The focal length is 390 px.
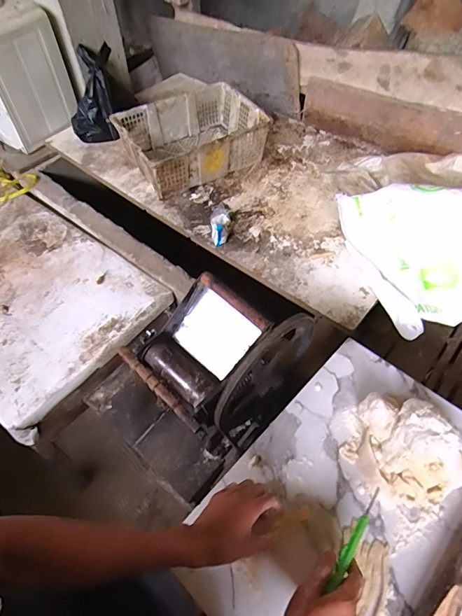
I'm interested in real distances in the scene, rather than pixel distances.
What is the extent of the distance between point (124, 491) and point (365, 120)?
1642 mm

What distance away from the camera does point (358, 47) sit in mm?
1359

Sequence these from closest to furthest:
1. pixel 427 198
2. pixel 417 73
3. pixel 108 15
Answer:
pixel 427 198 → pixel 417 73 → pixel 108 15

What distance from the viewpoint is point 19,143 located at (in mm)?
1511

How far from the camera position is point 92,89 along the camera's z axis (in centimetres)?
140.7

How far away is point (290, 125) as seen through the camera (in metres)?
1.593

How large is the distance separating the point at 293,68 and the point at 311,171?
444mm

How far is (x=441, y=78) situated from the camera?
1.267 meters

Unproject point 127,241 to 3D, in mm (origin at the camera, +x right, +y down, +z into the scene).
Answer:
(-330, -212, 1249)

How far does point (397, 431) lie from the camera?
599 millimetres

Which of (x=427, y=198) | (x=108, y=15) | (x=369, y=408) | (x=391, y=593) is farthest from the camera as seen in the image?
(x=108, y=15)

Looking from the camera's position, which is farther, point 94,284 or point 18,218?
point 18,218

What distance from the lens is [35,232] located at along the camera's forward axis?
1.275 metres

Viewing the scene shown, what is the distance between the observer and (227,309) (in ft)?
3.911

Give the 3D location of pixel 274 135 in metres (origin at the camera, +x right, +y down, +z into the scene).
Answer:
(0.173, -0.681, 1.553)

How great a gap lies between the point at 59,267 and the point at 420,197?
105.1cm

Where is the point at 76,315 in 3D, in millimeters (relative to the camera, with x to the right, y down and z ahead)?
(-428, 20, 1092)

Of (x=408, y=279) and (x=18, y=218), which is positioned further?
(x=18, y=218)

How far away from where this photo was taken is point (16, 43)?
127.0 centimetres

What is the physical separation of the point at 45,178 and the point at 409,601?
60.97 inches

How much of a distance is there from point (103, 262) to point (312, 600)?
1.020 metres

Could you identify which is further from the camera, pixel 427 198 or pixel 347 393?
pixel 427 198

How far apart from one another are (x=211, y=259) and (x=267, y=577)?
112.5cm
